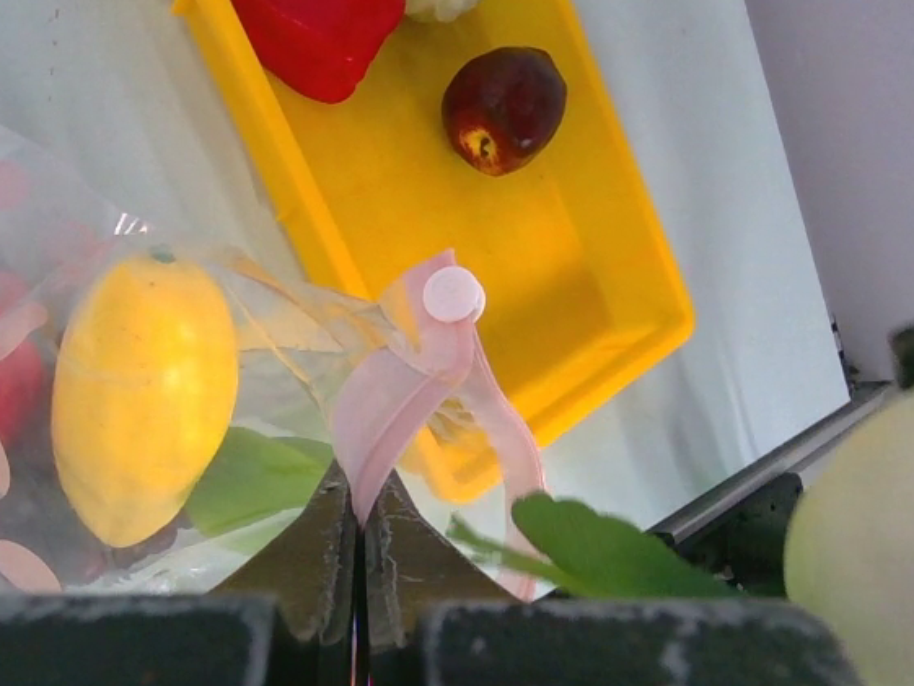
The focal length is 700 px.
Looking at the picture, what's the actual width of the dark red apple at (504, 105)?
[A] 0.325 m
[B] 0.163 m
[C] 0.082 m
C
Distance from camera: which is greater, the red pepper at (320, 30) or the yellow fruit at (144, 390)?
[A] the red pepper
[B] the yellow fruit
A
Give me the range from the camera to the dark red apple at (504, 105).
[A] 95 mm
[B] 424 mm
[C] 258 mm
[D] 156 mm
B
